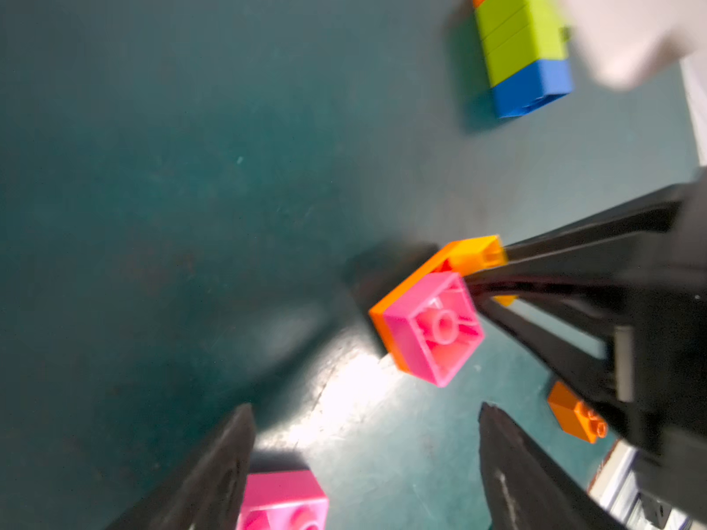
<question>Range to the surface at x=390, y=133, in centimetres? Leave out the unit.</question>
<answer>14.6</answer>
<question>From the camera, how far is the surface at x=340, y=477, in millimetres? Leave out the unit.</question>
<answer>130</answer>
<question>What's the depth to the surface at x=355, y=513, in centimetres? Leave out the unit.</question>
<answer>13.3</answer>
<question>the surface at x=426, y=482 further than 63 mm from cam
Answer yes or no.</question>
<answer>Yes</answer>
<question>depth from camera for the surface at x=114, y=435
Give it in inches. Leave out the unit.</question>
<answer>3.8</answer>
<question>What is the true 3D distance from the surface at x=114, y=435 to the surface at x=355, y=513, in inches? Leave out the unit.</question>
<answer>3.9</answer>
